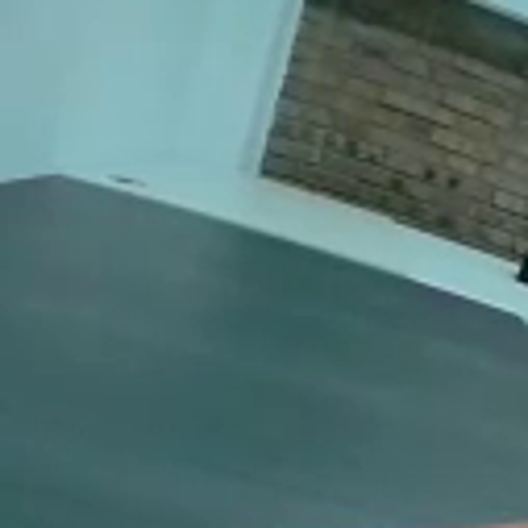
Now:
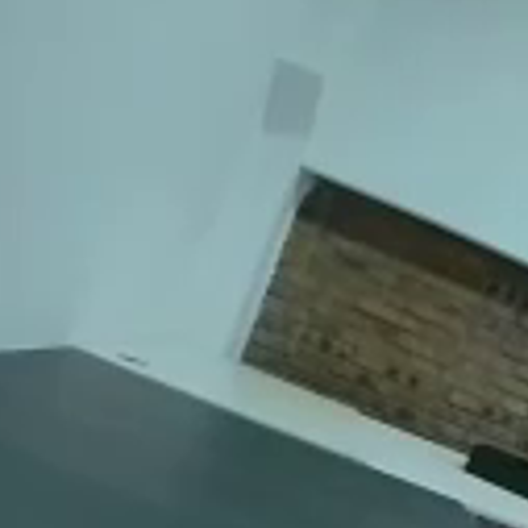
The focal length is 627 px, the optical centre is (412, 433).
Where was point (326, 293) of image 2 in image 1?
[346, 88]
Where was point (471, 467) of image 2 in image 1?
[525, 276]
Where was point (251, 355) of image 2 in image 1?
[269, 167]
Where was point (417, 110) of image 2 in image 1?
out of view
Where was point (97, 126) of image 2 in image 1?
out of view
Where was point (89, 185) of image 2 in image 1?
out of view
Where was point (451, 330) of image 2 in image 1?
[493, 124]
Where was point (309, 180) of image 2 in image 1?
out of view
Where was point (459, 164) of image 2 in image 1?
out of view
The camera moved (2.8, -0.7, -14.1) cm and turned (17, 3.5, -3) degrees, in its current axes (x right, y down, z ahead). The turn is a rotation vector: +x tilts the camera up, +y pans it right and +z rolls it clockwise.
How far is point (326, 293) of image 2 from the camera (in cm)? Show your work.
Match in image 1: (346, 88)
Lens distortion: too large to triangulate
Depth ≈ 195.8 cm
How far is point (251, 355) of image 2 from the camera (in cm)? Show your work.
Match in image 1: (269, 167)
Lens distortion: too large to triangulate
Depth ≈ 195.3 cm
